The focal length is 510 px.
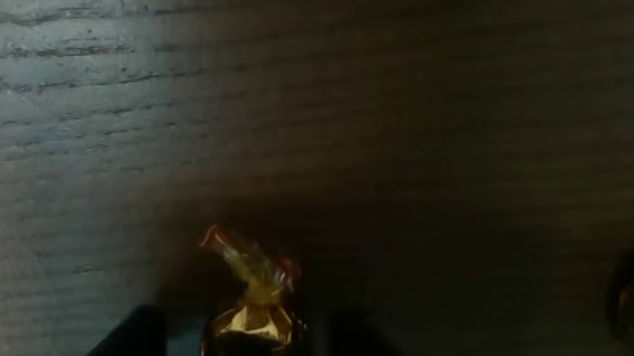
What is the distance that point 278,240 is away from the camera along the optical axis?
9.9cm

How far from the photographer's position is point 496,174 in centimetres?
10.1

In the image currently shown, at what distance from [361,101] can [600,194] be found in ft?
0.17

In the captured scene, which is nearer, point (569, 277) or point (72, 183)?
point (72, 183)

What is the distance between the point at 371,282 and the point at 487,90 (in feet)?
0.14

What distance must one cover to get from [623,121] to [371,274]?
0.06m

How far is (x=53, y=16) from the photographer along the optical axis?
80 mm

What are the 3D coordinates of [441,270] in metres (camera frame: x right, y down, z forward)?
(0.024, 0.018, 0.106)

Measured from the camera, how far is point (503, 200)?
0.10m

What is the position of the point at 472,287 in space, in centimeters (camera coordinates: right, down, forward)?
(3.1, 2.2, 10.9)

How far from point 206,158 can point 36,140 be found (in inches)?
1.23

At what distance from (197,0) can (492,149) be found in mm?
60

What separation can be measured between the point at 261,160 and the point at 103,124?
2.9 centimetres

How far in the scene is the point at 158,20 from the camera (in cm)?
8.3

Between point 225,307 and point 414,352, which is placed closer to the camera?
point 225,307

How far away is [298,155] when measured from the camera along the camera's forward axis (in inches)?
3.72

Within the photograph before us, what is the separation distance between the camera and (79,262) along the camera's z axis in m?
0.10

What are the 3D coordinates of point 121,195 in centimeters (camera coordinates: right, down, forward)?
(-3.7, 0.3, 9.2)

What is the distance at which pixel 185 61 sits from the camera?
0.282ft

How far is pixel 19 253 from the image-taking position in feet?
0.30
